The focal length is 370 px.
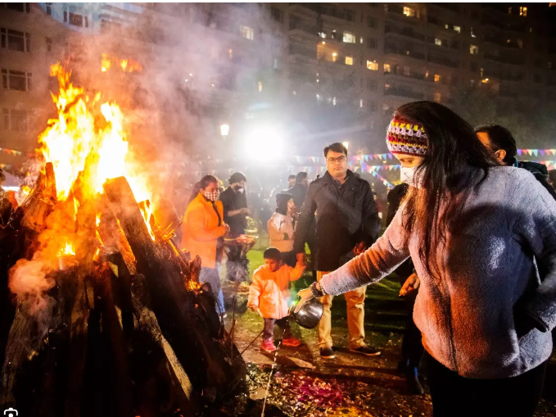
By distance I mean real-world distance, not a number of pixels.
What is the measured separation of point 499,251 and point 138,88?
1363 inches

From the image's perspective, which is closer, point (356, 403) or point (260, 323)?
point (356, 403)

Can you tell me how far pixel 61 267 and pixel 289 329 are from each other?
4.01 metres

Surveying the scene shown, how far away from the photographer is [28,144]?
106 feet

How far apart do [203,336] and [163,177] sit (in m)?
25.1

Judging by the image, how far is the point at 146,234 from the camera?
400 centimetres

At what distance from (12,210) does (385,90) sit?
2336 inches

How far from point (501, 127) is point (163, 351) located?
3.93 metres

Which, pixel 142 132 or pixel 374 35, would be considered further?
pixel 374 35

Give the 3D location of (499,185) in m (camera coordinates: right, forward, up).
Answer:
(1.17, 1.94, 0.12)

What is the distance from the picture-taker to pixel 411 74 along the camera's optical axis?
2360 inches

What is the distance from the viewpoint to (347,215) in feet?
18.1

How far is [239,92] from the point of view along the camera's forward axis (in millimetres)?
41844

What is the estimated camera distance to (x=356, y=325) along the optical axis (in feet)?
18.2

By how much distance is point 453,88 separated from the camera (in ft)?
207

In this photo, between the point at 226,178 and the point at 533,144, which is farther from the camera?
the point at 533,144

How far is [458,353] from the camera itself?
79.4 inches

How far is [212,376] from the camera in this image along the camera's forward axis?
12.1 ft

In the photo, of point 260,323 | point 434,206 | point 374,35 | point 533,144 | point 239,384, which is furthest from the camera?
point 374,35

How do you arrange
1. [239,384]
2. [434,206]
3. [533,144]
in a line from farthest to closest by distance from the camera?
[533,144] > [239,384] > [434,206]

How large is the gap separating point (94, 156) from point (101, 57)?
105 ft

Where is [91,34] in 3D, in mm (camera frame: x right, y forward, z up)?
(-17416, 34188, 16191)

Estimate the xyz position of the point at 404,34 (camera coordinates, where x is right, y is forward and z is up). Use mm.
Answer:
(20528, 59283, 28076)
